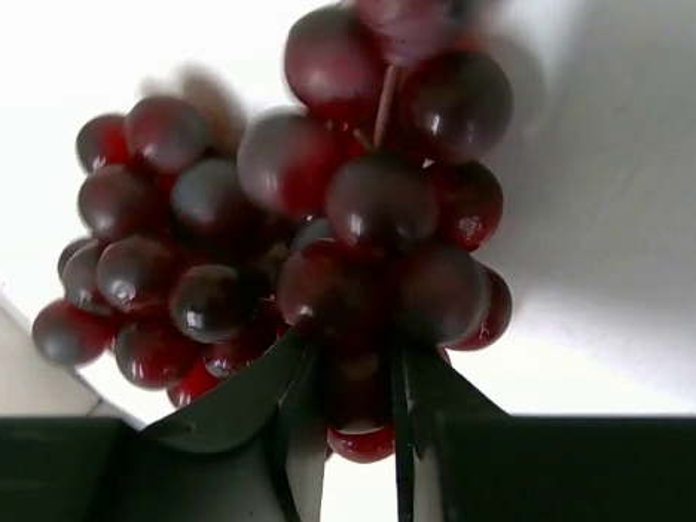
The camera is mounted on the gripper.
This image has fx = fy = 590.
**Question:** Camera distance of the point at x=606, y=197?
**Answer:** 11.3cm

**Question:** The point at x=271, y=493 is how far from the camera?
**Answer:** 9.0cm

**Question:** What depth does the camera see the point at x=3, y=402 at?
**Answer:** 62.6cm

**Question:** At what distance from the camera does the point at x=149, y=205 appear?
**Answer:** 15.9cm

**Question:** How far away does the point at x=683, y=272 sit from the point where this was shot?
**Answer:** 11.7cm

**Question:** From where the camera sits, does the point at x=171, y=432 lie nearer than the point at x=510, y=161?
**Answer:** yes

